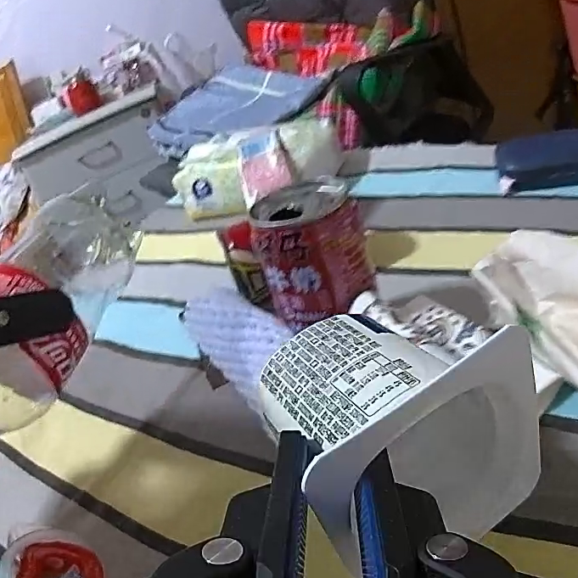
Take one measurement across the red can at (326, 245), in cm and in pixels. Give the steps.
True span ≈ 4.9 cm
Edges: (263, 268), (364, 232)
Span in pixels = √((364 − 263)² + (268 − 232)²) = 107 px
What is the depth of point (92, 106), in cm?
113.8
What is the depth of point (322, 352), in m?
0.13
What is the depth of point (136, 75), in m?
1.24
